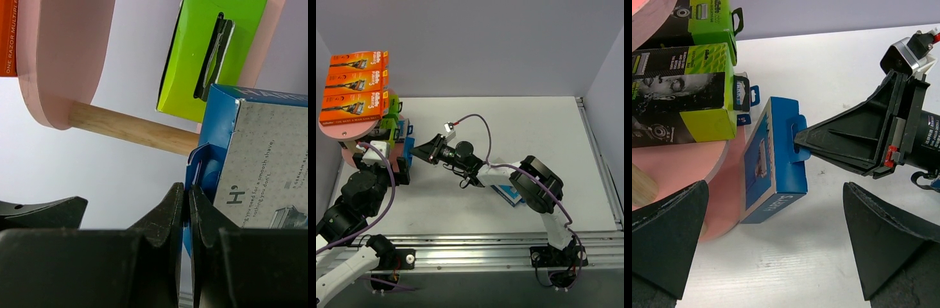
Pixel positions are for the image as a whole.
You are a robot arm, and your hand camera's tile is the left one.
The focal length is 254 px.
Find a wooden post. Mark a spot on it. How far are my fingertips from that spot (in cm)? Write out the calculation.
Where the fingertips would meet: at (182, 185), depth ≈ 14.9 cm
Wooden post: at (131, 128), depth ≈ 28.5 cm
Forward = object depth - fingertip depth = 28.5 - 14.9 = 13.6 cm
Right of the fingertips ≈ -6.0 cm
Down from the fingertips ≈ -4.6 cm
Total distance = sqrt(forward^2 + right^2 + down^2) = sqrt(13.6^2 + (-6.0)^2 + (-4.6)^2) = 15.6 cm
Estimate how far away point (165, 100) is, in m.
0.19
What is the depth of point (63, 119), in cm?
26.7
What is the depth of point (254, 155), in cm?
13.5
